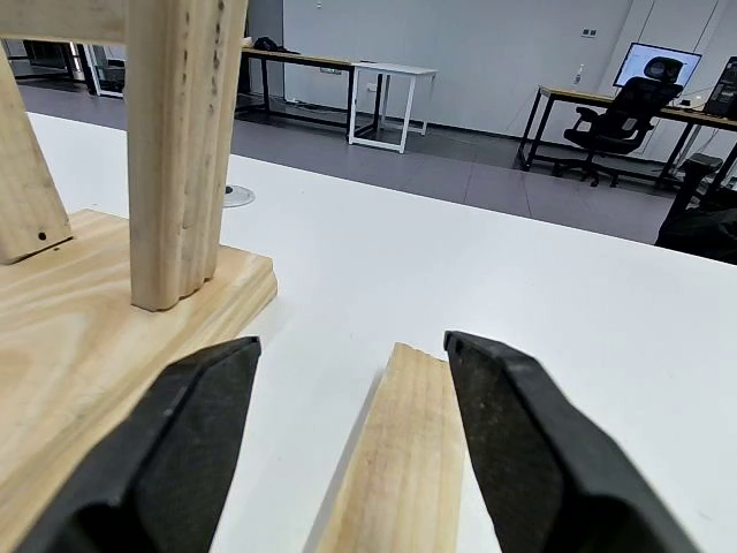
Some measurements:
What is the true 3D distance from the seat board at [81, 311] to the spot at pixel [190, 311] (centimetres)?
About 4.3 centimetres.
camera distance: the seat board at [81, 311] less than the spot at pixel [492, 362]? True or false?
False
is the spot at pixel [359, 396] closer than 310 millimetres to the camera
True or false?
True
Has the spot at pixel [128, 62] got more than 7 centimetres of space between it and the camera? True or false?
True
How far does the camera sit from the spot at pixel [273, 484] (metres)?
About 0.131 metres.
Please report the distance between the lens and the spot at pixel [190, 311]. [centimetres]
Depth: 15.5 centimetres.
